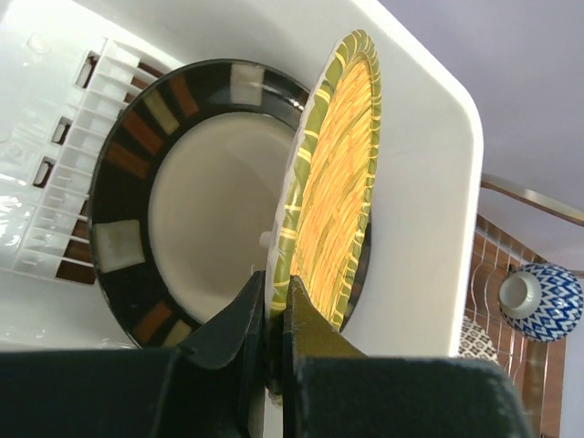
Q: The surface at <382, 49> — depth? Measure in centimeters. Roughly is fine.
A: 24
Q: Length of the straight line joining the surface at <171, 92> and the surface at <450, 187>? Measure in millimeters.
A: 216
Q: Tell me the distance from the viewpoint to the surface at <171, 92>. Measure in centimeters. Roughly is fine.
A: 21
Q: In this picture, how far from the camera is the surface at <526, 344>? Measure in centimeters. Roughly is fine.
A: 58
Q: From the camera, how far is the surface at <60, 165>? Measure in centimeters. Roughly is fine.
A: 24
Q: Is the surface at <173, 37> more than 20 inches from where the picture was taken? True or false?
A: false
